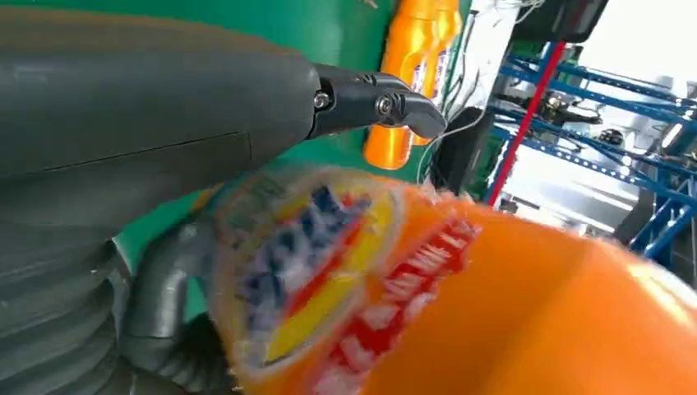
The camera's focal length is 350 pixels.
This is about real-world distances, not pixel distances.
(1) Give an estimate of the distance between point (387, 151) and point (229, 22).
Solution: 28.3 centimetres
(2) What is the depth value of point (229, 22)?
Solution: 29.6 centimetres
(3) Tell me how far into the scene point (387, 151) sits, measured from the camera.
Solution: 52.0 centimetres
